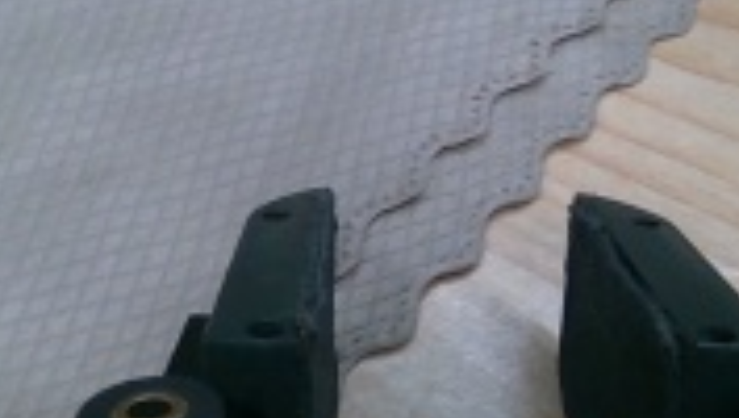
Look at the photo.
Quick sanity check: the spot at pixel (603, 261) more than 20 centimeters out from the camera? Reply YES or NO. NO
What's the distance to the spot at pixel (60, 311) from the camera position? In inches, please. 3.9 inches
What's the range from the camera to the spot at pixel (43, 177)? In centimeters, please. 10.9 centimeters
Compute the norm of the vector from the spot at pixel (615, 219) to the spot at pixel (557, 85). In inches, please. 1.9 inches
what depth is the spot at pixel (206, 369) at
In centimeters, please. 7.1 centimeters
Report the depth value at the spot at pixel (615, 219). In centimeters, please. 9.0 centimeters
